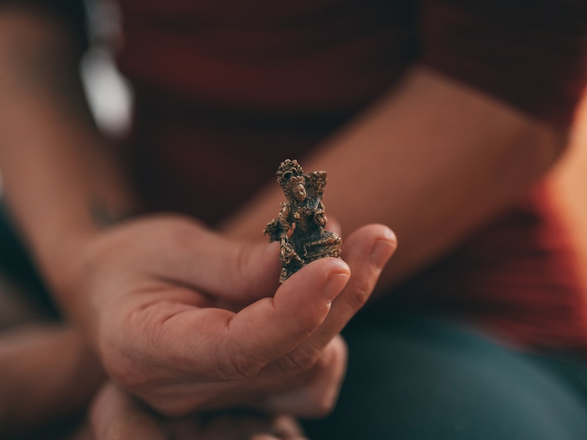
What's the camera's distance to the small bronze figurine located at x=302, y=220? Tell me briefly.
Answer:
The camera is 27.8 centimeters from the small bronze figurine located at x=302, y=220.
